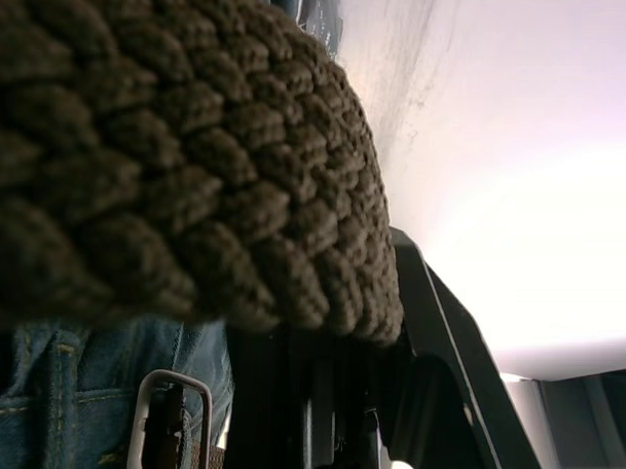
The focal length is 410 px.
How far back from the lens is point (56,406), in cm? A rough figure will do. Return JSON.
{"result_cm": 14}
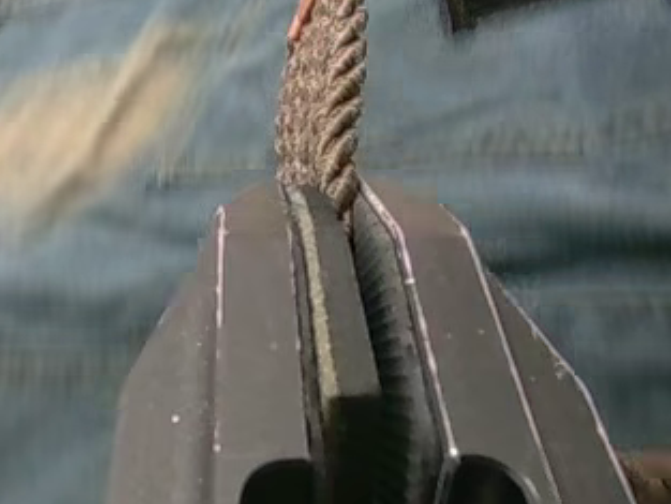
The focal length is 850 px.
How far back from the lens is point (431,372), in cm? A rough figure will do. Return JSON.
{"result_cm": 6}
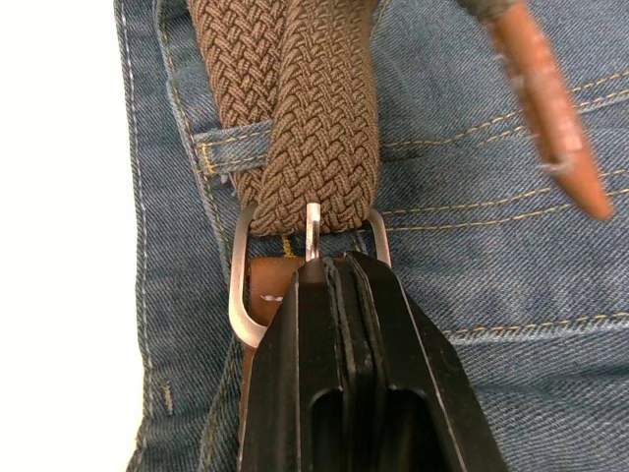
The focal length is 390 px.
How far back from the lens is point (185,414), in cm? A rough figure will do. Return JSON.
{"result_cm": 10}
